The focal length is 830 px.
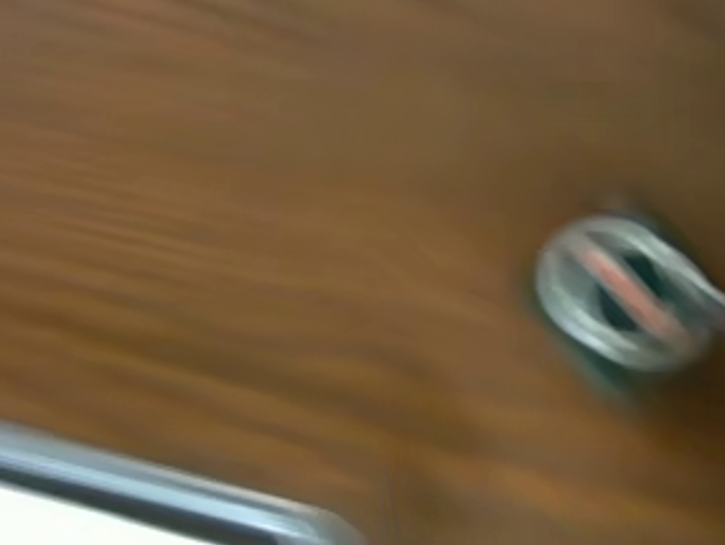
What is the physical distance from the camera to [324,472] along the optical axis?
1.085 ft

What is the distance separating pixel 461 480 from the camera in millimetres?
320

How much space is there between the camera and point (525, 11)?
15.94 inches

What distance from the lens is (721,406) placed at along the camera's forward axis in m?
0.314

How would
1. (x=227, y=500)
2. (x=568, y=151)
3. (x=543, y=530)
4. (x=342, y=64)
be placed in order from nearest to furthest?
1. (x=543, y=530)
2. (x=227, y=500)
3. (x=568, y=151)
4. (x=342, y=64)

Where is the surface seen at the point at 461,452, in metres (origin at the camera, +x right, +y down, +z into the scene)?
(0.039, 0.071, 0.325)

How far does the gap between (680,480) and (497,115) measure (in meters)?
0.184

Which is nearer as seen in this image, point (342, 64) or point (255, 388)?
point (255, 388)

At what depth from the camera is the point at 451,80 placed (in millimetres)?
395

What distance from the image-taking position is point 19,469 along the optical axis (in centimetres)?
35.0

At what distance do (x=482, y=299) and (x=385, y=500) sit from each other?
9.2cm

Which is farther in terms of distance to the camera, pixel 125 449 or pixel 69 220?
pixel 69 220

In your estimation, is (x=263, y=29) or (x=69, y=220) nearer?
(x=69, y=220)

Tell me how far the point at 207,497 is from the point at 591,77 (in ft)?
0.824

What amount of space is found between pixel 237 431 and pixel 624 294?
6.44 inches

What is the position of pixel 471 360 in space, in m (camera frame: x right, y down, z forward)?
(0.045, 0.036, 0.339)

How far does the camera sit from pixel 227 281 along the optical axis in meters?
0.371

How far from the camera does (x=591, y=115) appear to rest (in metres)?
0.377

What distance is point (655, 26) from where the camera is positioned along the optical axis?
392 mm

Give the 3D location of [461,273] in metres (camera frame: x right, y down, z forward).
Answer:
(0.043, 0.001, 0.355)

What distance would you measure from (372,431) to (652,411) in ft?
0.373

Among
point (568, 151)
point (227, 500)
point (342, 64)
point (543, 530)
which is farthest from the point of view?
point (342, 64)

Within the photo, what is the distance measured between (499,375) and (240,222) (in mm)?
133
